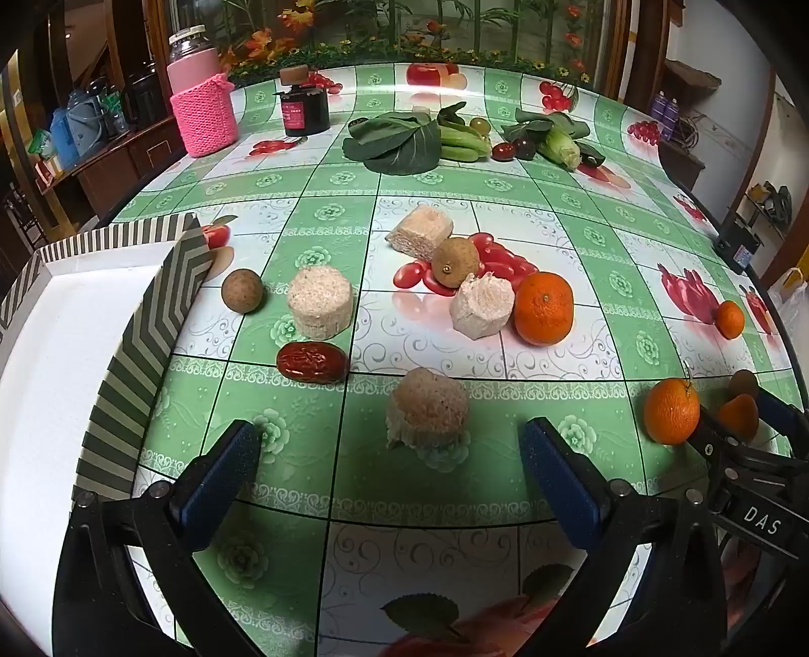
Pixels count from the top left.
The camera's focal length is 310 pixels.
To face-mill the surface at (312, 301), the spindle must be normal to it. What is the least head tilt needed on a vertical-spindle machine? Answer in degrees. 10°
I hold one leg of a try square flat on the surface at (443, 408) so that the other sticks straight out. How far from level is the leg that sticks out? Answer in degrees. 80°
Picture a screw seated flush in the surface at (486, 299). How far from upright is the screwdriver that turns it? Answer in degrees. 13°
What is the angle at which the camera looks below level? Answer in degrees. 54°
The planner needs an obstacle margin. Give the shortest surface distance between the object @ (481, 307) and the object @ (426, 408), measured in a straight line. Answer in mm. 30 millimetres
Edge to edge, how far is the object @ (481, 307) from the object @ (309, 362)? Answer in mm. 49 millimetres
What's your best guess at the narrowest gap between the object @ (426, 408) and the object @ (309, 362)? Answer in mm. 21 millimetres
